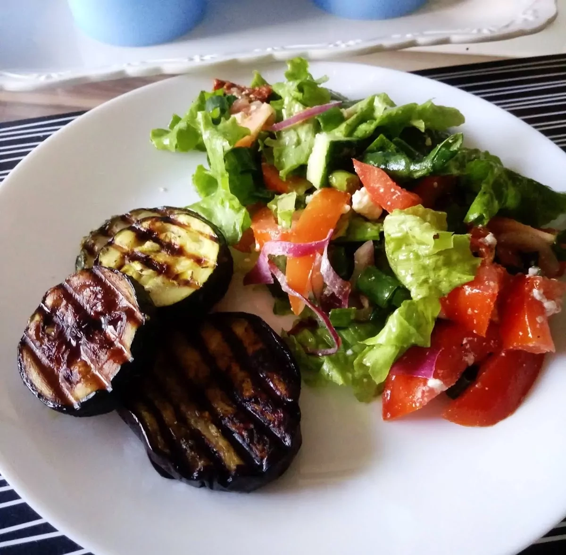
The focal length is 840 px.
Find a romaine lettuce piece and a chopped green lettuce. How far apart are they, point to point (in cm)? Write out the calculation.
Romaine lettuce piece: at (410, 162), depth ≈ 39.2 cm
Chopped green lettuce: at (420, 277), depth ≈ 37.1 cm
Difference across the image ≈ 5.3 cm
Depth difference = 39.2 - 37.1 = 2.1 cm
Straight-line distance = √(difference across the image² + depth difference²) = √(5.3² + 2.1²) = 5.7 cm
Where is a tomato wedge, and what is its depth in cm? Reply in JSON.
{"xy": [310, 232], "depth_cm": 39.0}
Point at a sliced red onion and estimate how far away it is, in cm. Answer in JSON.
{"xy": [314, 310], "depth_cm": 38.4}
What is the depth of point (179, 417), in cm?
34.5
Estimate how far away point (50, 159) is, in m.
0.430
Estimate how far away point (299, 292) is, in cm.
38.8
